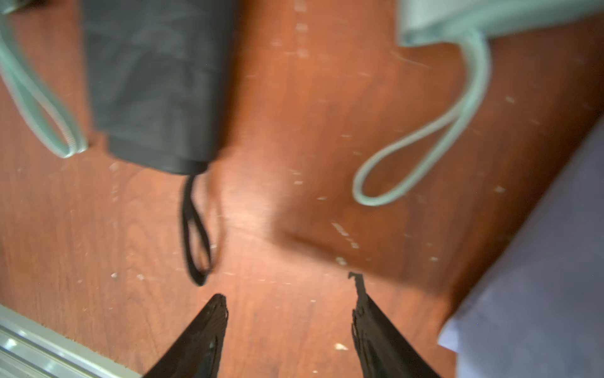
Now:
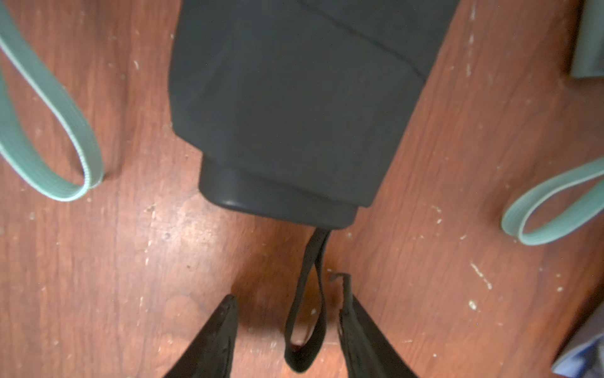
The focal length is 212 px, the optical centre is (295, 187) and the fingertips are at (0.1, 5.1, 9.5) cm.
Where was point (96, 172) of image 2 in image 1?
[78, 142]
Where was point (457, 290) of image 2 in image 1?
[323, 246]
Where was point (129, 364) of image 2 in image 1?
[113, 264]
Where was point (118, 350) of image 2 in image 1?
[107, 254]
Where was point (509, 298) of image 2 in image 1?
[377, 260]
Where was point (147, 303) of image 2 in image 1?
[118, 226]
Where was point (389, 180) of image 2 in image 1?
[251, 147]
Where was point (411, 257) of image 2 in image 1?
[277, 211]
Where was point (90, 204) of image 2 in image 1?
[86, 162]
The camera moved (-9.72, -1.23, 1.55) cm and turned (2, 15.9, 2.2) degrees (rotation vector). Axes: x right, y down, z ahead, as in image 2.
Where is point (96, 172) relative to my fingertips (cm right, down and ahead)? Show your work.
Match in image 1: (78, 142)
Lens distortion: small
Without the rotation = (78, 142) rotated by (-2, -15.9, -2.2) degrees = (-96, 144)
Shift in x = -96 − 96 = -192 px
Pixels from centre = -96 − 295 = -391 px
Depth = (focal length × move right − pixels from centre × move ahead) ÷ shift = (212 × (-9.72) − (-391) × 1.55) ÷ (-192) = (-2060.64 − (-606.05)) ÷ (-192) = -1454.59 ÷ (-192) = 7.6 cm
Right of the camera = (x − centre x) × depth ÷ focal length = (96 − 295) × 7.6 ÷ 212 = -7.1 cm
Down from the camera = (y − centre y) × depth ÷ focal length = (172 − 187) × 7.6 ÷ 212 = -0.5 cm
Offset = (right, down, depth) − fingertips = (-7.1, -0.5, 7.6) − (0.1, 5.1, 9.5) = (-7.2, -5.6, -1.9) cm
Would closing now pinch that exact spot? no
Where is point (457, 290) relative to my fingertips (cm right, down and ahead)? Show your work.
Match in image 1: (323, 246)
Lens distortion: small
Without the rotation = (323, 246) rotated by (-2, -15.9, -2.2) degrees = (266, 254)
Shift in x = 266 − 457 = -191 px
Pixels from centre = 266 − 295 = -29 px
Depth = (focal length × move right − pixels from centre × move ahead) ÷ shift = (212 × (-9.72) − (-29) × 1.55) ÷ (-191) = (-2060.64 − (-44.95)) ÷ (-191) = -2015.69 ÷ (-191) = 10.6 cm
Right of the camera ≈ 8.1 cm
Down from the camera ≈ 4.8 cm
Offset = (right, down, depth) − fingertips = (8.1, 4.8, 10.6) − (0.1, 5.1, 9.5) = (8.0, -0.3, 1.1) cm
Would closing now pinch that exact spot? no
